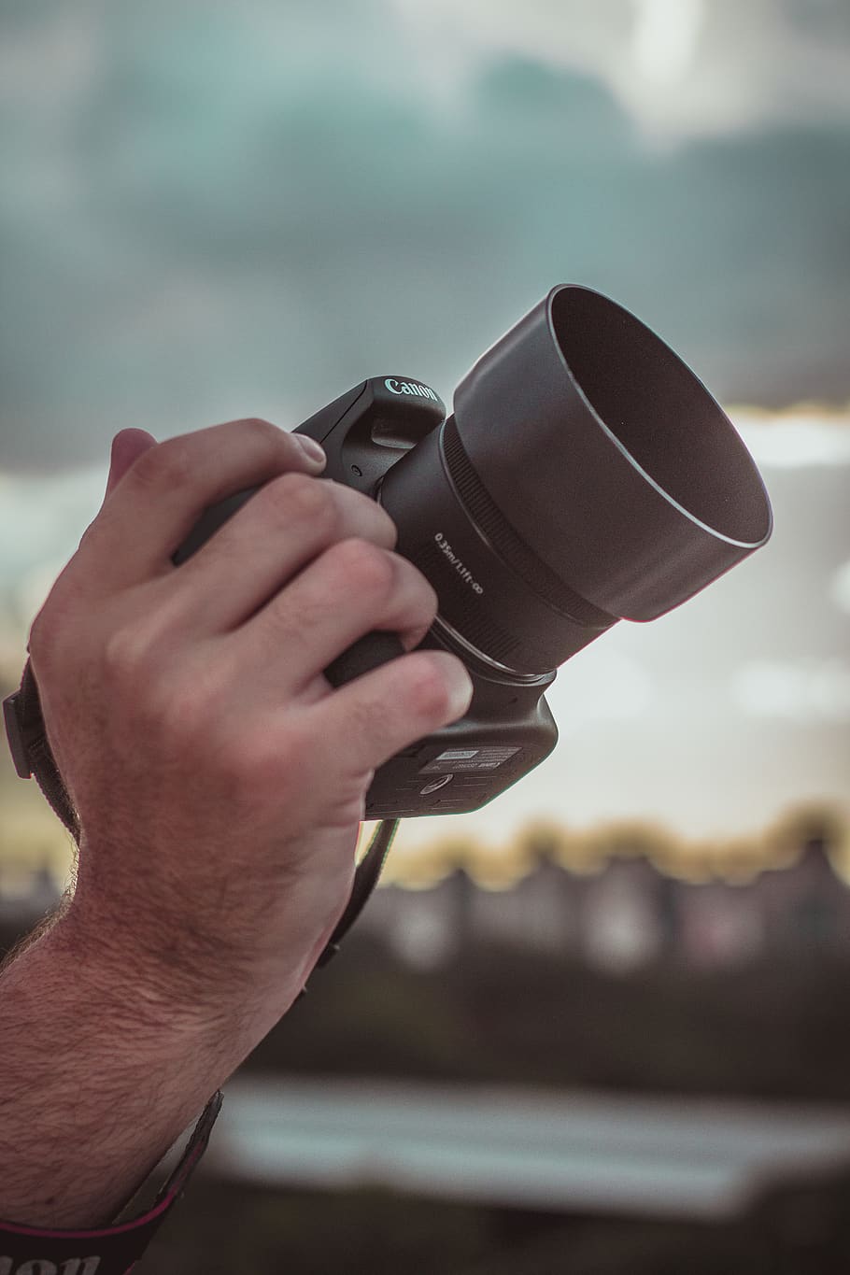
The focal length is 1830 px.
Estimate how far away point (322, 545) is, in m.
0.42
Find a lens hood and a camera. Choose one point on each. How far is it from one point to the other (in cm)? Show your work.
Lens hood: at (609, 457), depth ≈ 44.1 cm
Camera: at (535, 519), depth ≈ 46.7 cm
Difference in the image plane ≈ 2.1 cm
Depth difference = 46.7 - 44.1 = 2.6 cm
Straight-line distance = √(difference in the image plane² + depth difference²) = √(2.1² + 2.6²) = 3.3 cm
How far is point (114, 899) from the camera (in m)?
0.44
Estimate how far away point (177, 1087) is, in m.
0.46
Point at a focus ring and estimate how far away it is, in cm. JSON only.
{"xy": [511, 538], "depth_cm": 47.9}
